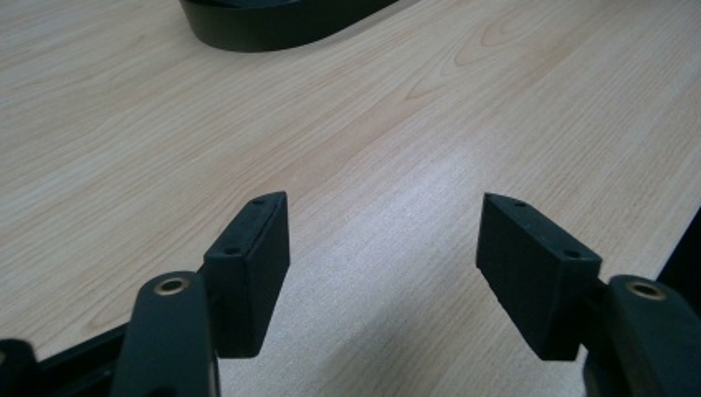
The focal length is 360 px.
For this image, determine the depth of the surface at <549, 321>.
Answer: about 7.2 cm
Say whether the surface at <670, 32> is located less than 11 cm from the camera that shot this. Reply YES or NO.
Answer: NO
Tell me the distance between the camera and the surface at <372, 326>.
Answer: about 12.9 cm
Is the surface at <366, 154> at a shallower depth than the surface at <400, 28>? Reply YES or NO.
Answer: YES
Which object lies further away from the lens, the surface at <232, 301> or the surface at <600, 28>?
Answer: the surface at <600, 28>
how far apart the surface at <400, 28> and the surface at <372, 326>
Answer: about 21.8 cm
